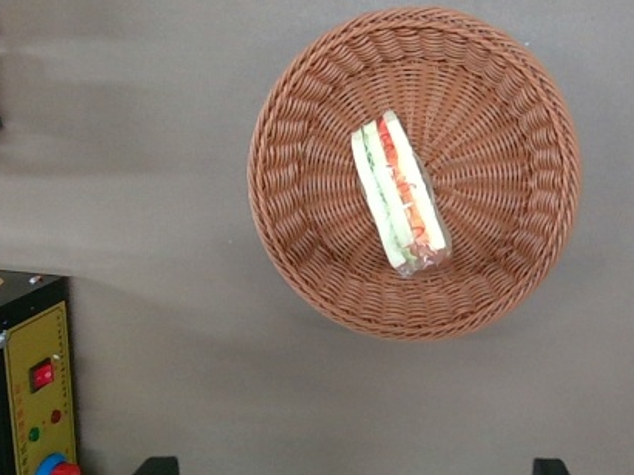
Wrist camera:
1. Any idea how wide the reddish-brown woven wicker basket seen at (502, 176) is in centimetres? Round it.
29
